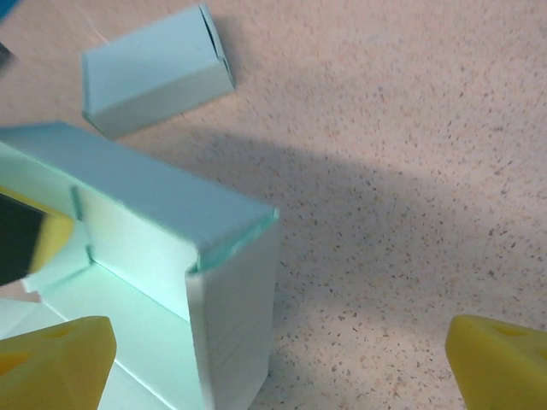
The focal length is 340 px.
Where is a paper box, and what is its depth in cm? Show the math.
Position in the image: (166, 67)
Endpoints: (83, 102), (221, 45)
Span in the image = sqrt((221 - 83)^2 + (102 - 45)^2) = 149 px
Physical span: about 15.3 cm
Distance = focal length * physical span / span in the image = 340 * 15.3 / 149 = 34.9 cm
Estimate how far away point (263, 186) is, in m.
0.304
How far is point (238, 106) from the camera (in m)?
0.352
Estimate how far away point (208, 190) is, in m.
0.131
